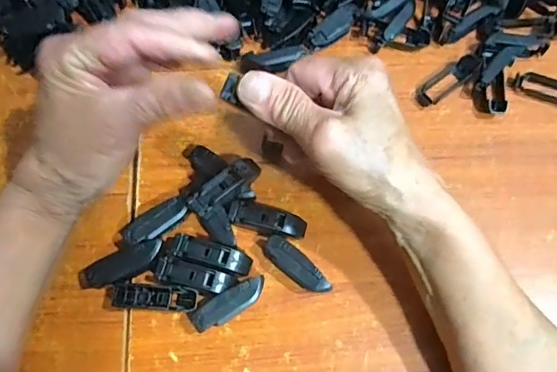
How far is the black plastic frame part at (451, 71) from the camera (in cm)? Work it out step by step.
Endpoints: (416, 101), (480, 59)
Actual span ~ 6.2 cm
Span in the image = sqrt((480 - 416)**2 + (101 - 59)**2) = 77 px
Focal length ~ 460 px
Depth = focal length * actual span / span in the image = 460 * 6.2 / 77 = 37.0 cm
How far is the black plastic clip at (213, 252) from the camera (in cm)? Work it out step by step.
Endpoints: (166, 241), (251, 266)
Actual span ~ 6.2 cm
Span in the image = sqrt((251 - 166)**2 + (266 - 241)**2) = 89 px
Depth = focal length * actual span / span in the image = 460 * 6.2 / 89 = 32.0 cm
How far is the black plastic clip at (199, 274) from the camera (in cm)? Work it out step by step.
Endpoints: (154, 266), (227, 288)
Actual span ~ 5.2 cm
Span in the image = sqrt((227 - 154)**2 + (288 - 266)**2) = 76 px
Depth = focal length * actual span / span in the image = 460 * 5.2 / 76 = 31.5 cm
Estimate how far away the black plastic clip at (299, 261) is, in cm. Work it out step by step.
Endpoints: (265, 238), (328, 292)
Actual span ~ 5.7 cm
Span in the image = sqrt((328 - 265)**2 + (292 - 238)**2) = 83 px
Depth = focal length * actual span / span in the image = 460 * 5.7 / 83 = 31.6 cm
